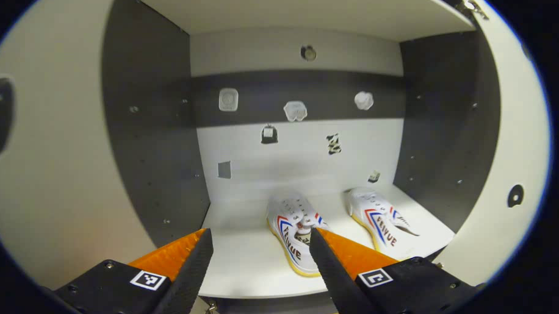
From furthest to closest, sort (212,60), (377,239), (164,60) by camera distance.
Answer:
(212,60) > (377,239) > (164,60)

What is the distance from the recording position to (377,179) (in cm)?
49.4

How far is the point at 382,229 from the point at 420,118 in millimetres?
293

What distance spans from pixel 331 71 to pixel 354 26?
0.438 ft

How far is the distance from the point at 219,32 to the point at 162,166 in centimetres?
31.9

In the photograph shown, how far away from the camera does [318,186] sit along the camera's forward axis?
0.479 m

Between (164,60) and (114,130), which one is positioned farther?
(164,60)

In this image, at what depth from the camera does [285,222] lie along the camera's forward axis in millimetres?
304

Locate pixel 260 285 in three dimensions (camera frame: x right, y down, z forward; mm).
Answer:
(-21, 209, 221)

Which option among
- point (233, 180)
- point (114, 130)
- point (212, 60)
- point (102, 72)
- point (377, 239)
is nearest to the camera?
point (102, 72)

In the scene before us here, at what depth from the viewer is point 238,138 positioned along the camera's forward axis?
1.336 feet

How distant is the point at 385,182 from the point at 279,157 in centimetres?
32.8

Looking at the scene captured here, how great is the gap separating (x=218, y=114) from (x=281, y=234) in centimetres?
28.9

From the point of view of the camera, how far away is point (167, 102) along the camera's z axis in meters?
0.230

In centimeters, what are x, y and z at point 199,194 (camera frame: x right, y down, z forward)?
(-16.1, 8.8, 36.5)

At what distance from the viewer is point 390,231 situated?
24.5 cm

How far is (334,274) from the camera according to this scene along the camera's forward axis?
87mm

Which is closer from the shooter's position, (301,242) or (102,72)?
(102,72)

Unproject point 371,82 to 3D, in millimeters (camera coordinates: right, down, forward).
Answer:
(221, -191, 387)

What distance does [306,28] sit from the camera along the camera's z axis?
32.3 cm

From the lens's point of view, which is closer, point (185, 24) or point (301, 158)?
point (185, 24)

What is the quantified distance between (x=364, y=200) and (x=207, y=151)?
1.161 ft

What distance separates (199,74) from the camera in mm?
339
